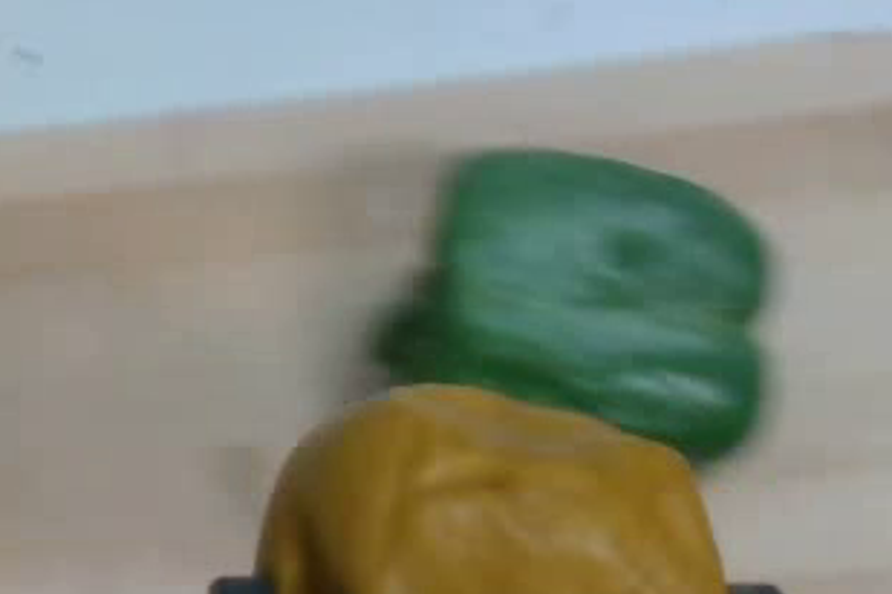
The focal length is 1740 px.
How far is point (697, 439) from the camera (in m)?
0.385
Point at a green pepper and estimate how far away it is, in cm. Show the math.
Position in the image: (596, 301)
Edges: (429, 251), (761, 340)
Span in pixels = √((761 - 429)² + (340 - 251)²) = 344 px
Real span ≈ 7.7 cm
Depth = focal length × real span / span in pixels = 1740 × 7.7 / 344 = 38.9 cm
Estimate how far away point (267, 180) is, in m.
0.460
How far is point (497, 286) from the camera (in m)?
0.386
